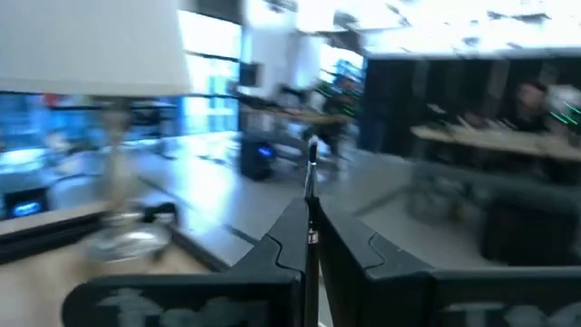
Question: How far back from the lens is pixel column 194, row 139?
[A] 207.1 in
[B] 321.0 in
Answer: [A]

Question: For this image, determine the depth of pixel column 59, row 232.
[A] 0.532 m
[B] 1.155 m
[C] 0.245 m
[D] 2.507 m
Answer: [A]

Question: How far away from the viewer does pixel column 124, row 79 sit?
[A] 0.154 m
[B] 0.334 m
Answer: [B]

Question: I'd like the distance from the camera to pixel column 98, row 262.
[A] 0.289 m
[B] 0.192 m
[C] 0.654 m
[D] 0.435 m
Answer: [D]

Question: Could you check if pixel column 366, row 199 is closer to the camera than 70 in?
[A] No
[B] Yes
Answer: [A]

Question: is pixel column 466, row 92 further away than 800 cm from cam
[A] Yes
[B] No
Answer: [B]

